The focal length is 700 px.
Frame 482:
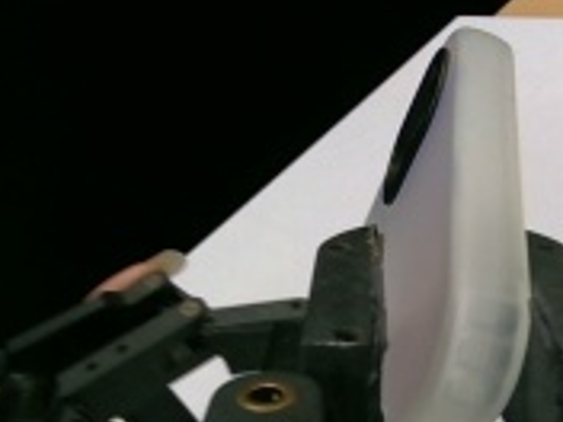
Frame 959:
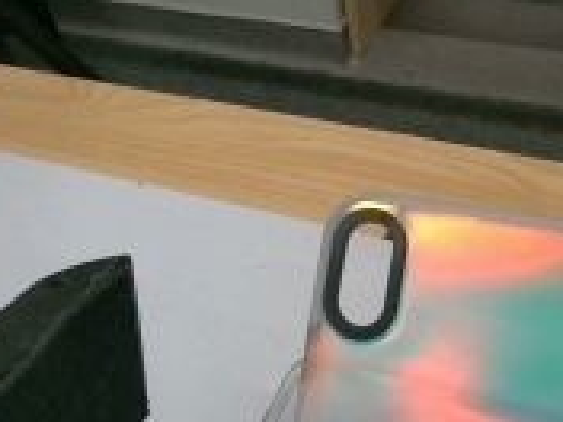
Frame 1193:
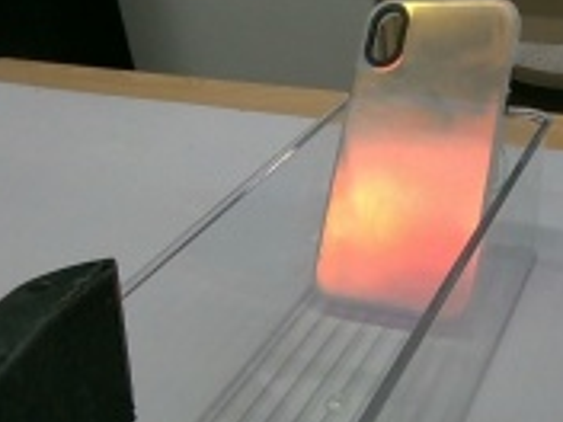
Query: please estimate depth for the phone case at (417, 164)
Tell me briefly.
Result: The distance between the lens and the phone case at (417, 164) is 30.2 cm.
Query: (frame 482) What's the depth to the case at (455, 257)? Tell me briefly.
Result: In camera coordinates, the case at (455, 257) has a depth of 8.7 cm.
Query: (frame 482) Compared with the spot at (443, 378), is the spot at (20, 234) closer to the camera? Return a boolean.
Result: false
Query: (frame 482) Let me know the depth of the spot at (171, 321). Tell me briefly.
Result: The z-distance from the camera to the spot at (171, 321) is 20.7 cm.
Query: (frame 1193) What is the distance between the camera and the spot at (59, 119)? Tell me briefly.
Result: The spot at (59, 119) has a depth from the camera of 56.7 cm.
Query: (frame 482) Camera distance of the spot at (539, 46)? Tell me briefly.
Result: The spot at (539, 46) is at a depth of 48.2 cm.
